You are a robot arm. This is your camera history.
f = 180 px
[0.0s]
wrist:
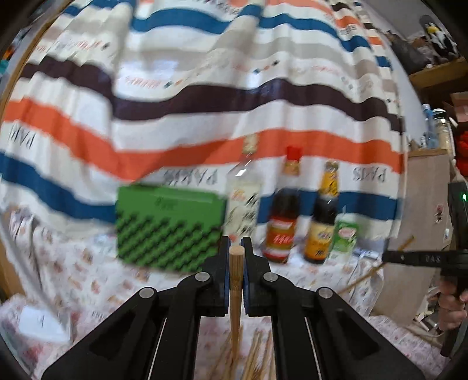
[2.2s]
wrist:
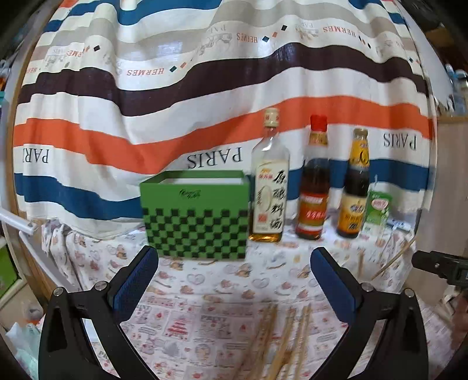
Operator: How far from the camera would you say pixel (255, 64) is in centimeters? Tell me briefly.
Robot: 31.6 centimetres, roughly.
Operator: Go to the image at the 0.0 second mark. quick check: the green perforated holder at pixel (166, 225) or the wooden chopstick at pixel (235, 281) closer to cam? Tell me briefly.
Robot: The wooden chopstick is the nearer one.
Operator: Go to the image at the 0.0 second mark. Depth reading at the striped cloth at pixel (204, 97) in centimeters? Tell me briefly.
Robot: Approximately 30.6 centimetres.
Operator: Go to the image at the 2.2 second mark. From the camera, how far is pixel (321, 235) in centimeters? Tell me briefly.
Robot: That's 35.5 centimetres.
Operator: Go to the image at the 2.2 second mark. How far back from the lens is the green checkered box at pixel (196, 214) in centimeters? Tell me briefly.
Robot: Looks like 27.1 centimetres.
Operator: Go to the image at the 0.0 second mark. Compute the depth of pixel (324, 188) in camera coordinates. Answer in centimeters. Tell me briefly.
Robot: Its depth is about 37.2 centimetres.
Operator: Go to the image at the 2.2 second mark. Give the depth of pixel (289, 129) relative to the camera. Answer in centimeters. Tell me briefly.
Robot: 32.1 centimetres.
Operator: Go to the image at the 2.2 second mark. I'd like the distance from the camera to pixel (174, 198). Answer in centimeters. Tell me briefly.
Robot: Its depth is about 26.4 centimetres.
